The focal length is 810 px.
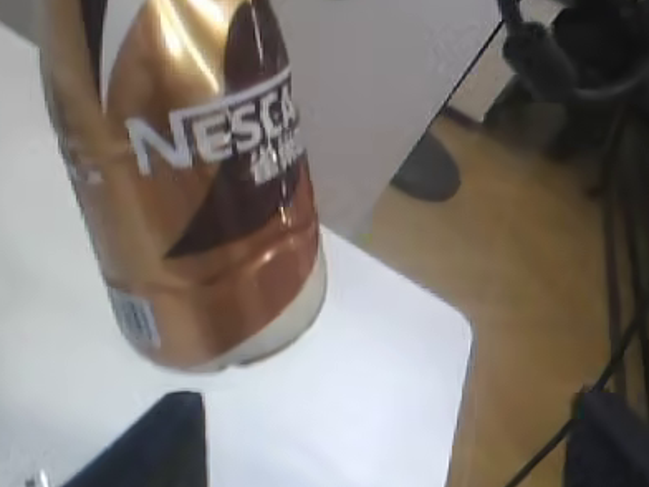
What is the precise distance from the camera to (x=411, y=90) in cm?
153.6

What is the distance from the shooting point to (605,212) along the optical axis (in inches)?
112.74

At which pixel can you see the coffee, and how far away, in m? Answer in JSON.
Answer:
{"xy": [182, 161], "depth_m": 0.194}

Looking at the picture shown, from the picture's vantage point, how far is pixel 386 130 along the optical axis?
1.598m

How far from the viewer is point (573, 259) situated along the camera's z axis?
8.205ft

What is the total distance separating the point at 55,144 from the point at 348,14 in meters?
0.857

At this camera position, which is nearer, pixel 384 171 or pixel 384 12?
pixel 384 12

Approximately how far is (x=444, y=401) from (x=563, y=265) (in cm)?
184.4

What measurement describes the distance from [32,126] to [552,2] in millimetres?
2471

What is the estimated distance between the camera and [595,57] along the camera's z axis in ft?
9.428

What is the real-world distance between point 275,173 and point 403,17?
4.263ft

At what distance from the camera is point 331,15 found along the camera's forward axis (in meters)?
1.456

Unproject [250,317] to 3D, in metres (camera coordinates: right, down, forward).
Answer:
(-0.020, 0.020, 0.220)

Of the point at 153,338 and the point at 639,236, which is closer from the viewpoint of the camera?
the point at 153,338

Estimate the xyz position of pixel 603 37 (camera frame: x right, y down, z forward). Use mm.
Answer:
(985, -729, 2826)

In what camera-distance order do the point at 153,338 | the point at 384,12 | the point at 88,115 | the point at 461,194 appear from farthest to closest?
the point at 461,194, the point at 384,12, the point at 153,338, the point at 88,115

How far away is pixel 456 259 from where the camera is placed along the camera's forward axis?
2.174m

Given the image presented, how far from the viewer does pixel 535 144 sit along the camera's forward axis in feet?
9.878
